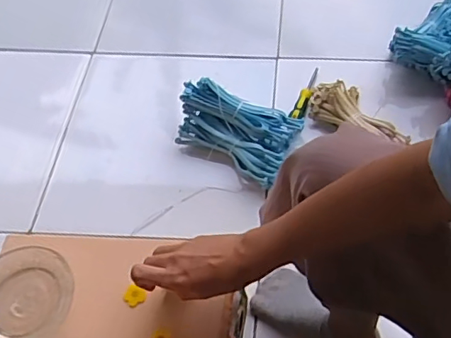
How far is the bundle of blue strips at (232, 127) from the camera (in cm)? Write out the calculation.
Endpoints: (180, 96), (288, 154)
Real size ≈ 22.2 cm
Size in the image = sqrt((288 - 180)^2 + (154 - 96)^2) = 123 px
Focal length ≈ 500 px
Distance = focal length * real size / size in the image = 500 * 22.2 / 123 = 90.2 cm
